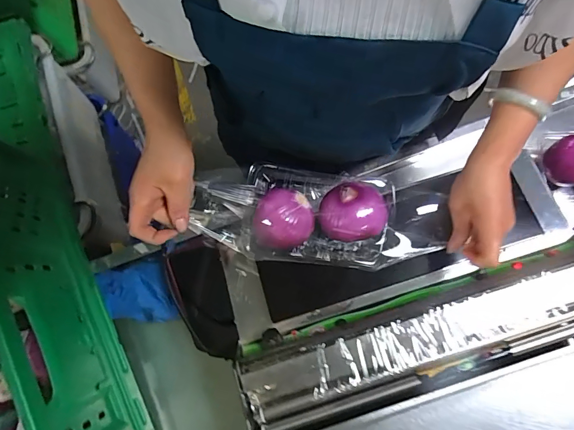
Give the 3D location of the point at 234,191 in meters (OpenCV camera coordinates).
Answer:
(-0.063, -0.028, 0.469)

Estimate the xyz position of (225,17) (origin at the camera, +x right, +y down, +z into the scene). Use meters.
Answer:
(-0.041, -0.135, 0.264)

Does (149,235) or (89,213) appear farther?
(89,213)

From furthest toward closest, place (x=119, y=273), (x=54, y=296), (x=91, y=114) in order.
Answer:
(x=91, y=114) → (x=119, y=273) → (x=54, y=296)

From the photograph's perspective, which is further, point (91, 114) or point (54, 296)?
point (91, 114)

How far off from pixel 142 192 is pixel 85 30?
94.9cm

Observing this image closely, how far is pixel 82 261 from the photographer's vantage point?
566mm

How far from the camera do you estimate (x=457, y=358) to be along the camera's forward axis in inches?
15.55

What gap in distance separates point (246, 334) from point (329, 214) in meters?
0.184

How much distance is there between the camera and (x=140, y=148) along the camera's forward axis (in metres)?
1.246

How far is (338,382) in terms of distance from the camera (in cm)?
40.5

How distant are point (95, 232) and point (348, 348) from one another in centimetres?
62.1

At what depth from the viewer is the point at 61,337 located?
0.470m

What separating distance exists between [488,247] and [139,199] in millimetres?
365

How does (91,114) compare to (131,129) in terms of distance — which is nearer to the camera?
(91,114)

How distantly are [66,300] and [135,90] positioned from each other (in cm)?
28.8

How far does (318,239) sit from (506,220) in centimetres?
21.7

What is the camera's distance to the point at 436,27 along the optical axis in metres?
0.250

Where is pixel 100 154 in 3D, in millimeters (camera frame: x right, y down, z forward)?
(-471, -155, 1008)

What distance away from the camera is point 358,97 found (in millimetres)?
336

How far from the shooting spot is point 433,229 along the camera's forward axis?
463mm

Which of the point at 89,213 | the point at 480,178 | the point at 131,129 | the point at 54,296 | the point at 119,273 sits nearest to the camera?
the point at 480,178

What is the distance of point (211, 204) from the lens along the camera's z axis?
468mm
